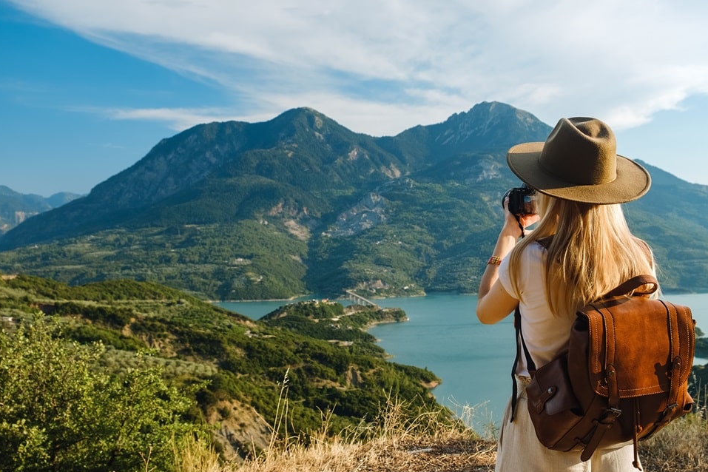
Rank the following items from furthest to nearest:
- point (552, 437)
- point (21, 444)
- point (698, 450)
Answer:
point (21, 444) → point (698, 450) → point (552, 437)

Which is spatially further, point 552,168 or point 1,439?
point 1,439

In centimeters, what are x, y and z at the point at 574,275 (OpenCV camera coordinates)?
(47, 9, 116)

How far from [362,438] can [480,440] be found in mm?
842

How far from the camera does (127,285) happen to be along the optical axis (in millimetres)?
55291

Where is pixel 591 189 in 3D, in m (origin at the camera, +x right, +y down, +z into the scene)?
(0.53, -0.10, 1.21)

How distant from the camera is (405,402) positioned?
3.93 metres

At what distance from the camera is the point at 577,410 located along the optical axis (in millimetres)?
1083

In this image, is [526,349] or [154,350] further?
[154,350]

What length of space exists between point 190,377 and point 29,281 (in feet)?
88.8

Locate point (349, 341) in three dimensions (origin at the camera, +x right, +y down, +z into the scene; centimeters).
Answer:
(-37, 1009, 5278)

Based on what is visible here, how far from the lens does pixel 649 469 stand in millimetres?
2800

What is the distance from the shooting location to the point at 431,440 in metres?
3.53

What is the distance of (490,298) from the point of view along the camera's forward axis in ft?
4.35

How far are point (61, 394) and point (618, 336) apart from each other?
617 cm

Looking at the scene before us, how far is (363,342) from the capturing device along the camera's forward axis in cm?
5222

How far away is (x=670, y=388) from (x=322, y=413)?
3005 mm

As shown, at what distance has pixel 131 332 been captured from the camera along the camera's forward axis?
3111 cm

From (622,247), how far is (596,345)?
0.28 meters

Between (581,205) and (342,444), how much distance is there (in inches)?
104

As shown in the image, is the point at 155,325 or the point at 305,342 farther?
the point at 305,342

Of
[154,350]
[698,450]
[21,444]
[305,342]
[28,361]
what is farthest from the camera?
[305,342]

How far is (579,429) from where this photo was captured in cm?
110
